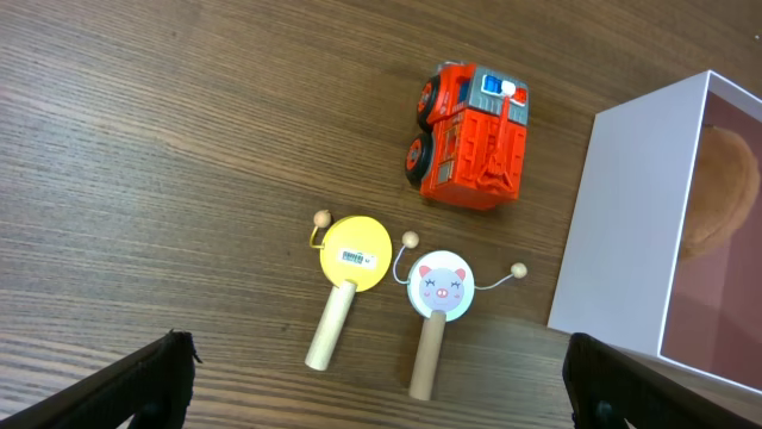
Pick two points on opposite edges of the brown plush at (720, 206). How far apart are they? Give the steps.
Actual size ~ 8.7 cm
Edges: (713, 248), (735, 132)
Size in the image = sqrt((735 - 713)**2 + (248 - 132)**2) = 118 px
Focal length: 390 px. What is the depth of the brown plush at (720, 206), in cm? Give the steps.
Distance = focal length * actual size / size in the image = 390 * 8.7 / 118 = 28.8 cm
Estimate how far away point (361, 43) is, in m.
0.28
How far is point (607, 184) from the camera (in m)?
0.30
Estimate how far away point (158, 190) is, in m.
0.24
